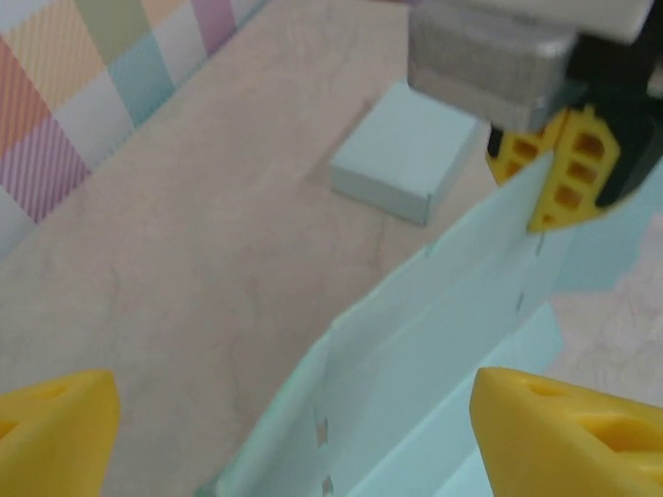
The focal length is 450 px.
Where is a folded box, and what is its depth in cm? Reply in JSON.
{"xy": [405, 152], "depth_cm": 43.0}
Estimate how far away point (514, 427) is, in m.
0.08
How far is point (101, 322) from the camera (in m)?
0.40
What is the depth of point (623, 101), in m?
0.14
